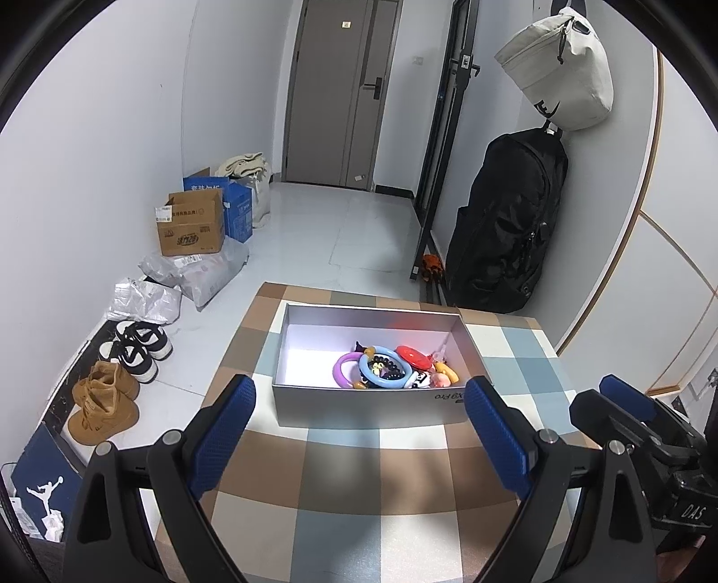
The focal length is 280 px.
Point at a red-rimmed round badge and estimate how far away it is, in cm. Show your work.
Pixel: (420, 361)
Edge pixels: (397, 347), (430, 368)
Size in pixels = sqrt((430 - 397)^2 + (368 - 347)^2) = 39 px
Physical size ≈ 4.0 cm
Distance = focal length * physical size / size in pixels = 280 * 4.0 / 39 = 28.7 cm
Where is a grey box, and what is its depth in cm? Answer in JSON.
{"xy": [317, 335], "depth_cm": 28.2}
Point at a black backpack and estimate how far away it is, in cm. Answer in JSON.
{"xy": [505, 229], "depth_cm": 47.6}
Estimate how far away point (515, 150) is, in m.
0.426
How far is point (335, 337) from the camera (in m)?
0.285
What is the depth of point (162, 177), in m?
0.838
